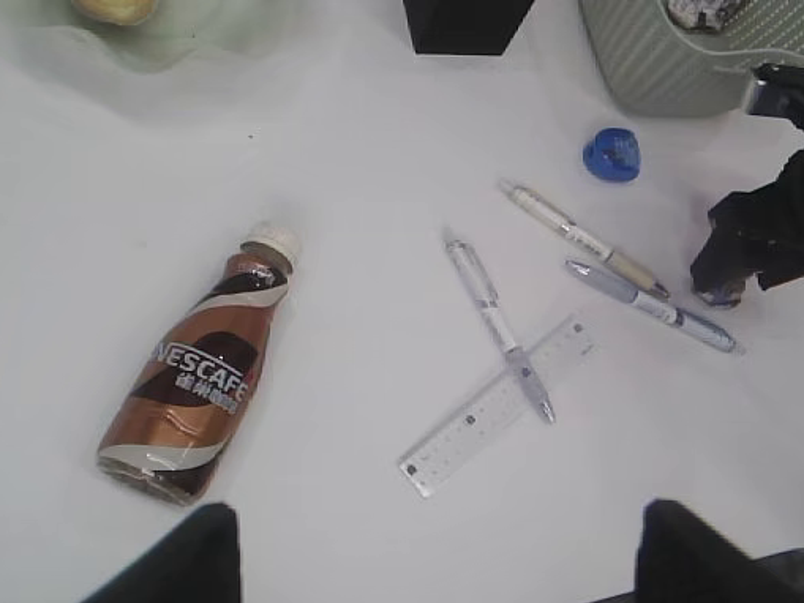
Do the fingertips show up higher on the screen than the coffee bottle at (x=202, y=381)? no
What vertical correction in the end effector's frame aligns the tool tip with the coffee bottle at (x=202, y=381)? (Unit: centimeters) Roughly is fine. down: 8
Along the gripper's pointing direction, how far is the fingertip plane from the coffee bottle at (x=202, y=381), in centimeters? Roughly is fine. 26
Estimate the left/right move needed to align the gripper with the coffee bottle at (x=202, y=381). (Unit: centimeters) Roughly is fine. left: 12
